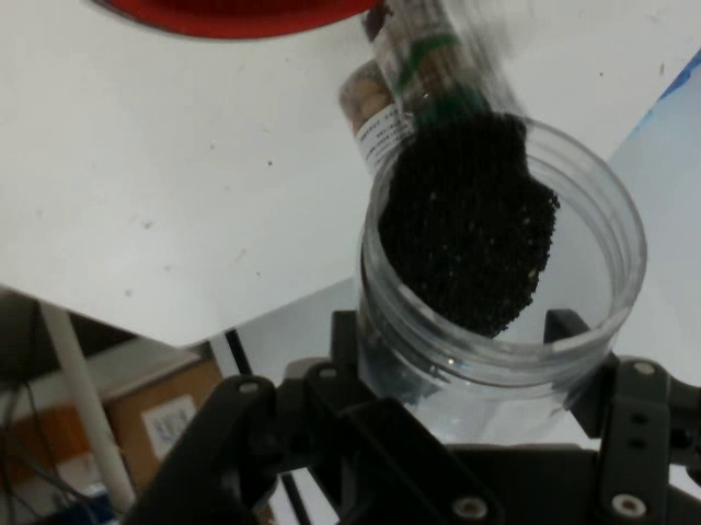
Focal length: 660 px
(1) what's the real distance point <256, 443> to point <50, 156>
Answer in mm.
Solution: Straight line: 266 millimeters.
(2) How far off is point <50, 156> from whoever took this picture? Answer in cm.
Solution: The camera is 34.4 centimeters from point <50, 156>.
